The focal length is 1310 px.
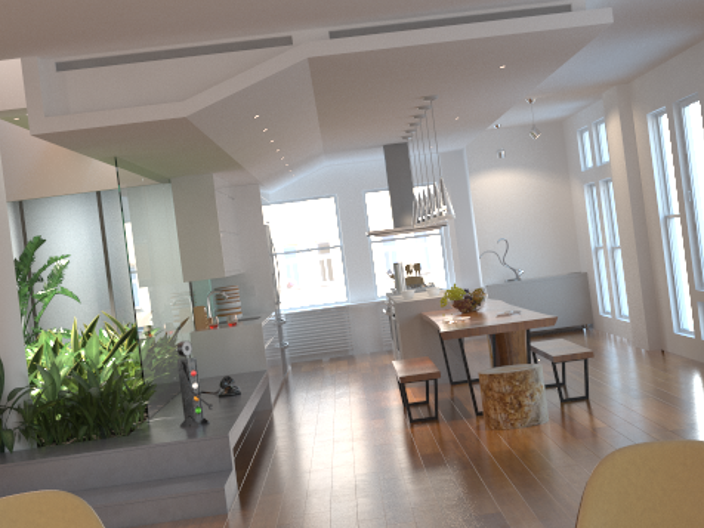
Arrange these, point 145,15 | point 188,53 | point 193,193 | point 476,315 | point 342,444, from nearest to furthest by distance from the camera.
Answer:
point 145,15, point 188,53, point 342,444, point 476,315, point 193,193

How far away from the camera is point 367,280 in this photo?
17528 mm

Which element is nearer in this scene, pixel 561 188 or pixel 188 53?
pixel 188 53

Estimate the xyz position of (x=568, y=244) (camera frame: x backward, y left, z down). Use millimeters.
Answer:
(-16998, -2832, -251)

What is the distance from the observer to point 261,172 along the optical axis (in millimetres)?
13514

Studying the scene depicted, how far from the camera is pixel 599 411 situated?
9.44 metres

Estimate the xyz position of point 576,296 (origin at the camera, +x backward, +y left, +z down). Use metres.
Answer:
(-16.59, -2.86, 0.42)

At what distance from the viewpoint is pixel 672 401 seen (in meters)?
9.47

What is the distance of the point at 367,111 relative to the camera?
10995 mm

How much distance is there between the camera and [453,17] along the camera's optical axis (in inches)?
304

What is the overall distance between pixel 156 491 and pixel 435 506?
1739mm

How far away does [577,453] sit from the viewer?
7.89 metres

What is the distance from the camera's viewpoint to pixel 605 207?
15130mm

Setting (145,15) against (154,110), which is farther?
(154,110)

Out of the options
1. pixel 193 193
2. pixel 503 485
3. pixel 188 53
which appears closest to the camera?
pixel 503 485

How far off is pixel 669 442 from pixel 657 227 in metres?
9.17

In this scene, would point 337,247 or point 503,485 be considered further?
point 337,247

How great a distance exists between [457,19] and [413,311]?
17.3ft

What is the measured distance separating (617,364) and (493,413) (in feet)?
11.2

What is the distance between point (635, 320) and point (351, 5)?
740 cm

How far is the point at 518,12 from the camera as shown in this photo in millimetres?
7755

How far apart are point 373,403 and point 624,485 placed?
322 inches

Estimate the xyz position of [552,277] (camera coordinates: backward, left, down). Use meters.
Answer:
(-16.58, -2.55, 0.17)
